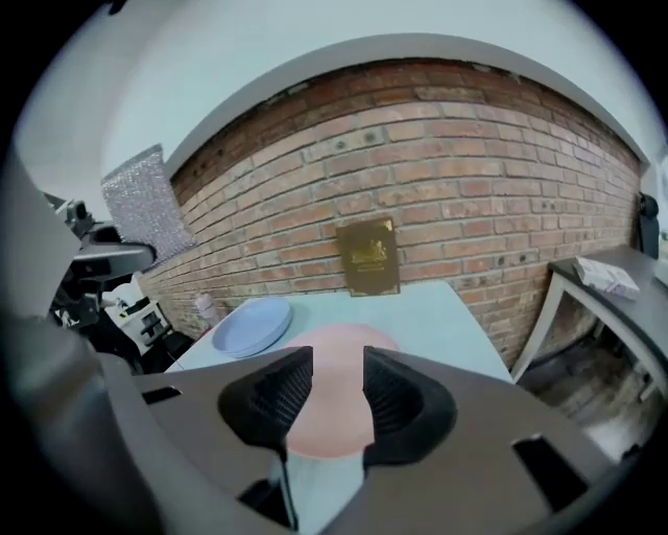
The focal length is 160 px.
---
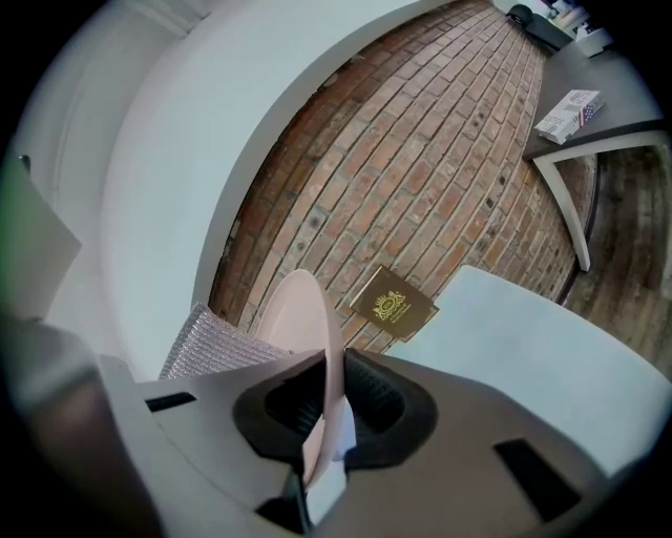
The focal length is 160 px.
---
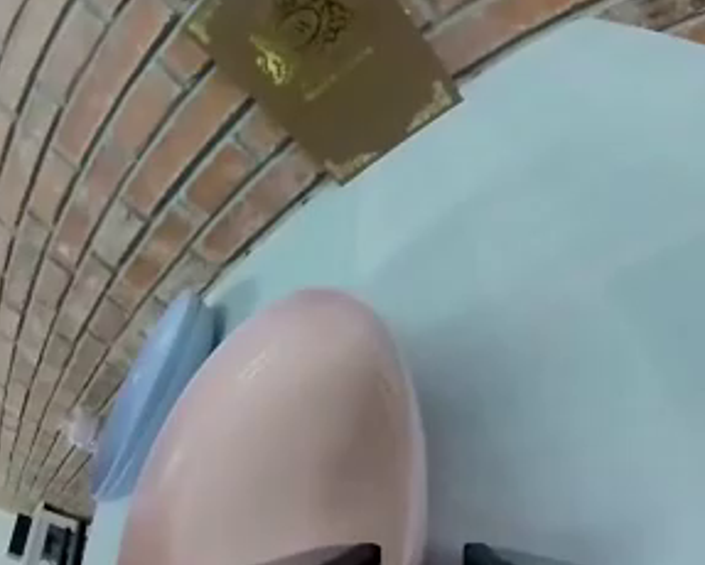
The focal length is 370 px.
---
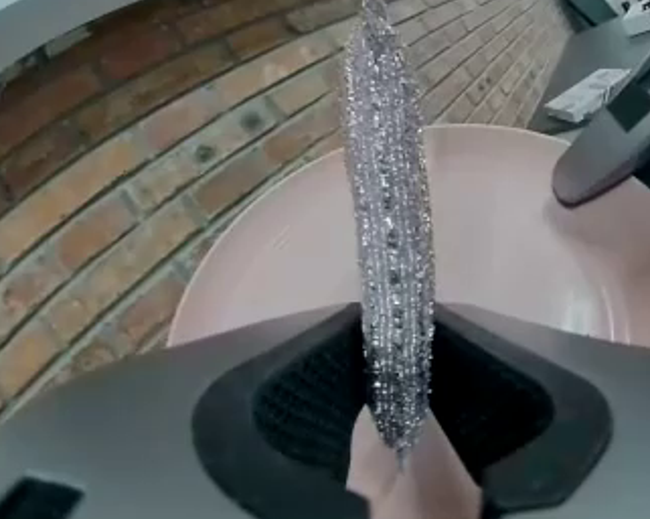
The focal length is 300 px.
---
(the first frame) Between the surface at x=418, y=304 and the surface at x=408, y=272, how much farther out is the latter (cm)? About 9.4cm.
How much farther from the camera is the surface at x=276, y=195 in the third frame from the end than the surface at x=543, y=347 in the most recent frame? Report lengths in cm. 38.5cm.
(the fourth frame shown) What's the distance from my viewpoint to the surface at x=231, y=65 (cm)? About 40.3cm.
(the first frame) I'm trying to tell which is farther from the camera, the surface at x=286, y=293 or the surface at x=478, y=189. The surface at x=286, y=293.
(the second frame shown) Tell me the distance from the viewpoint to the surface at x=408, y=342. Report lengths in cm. About 45.1cm.
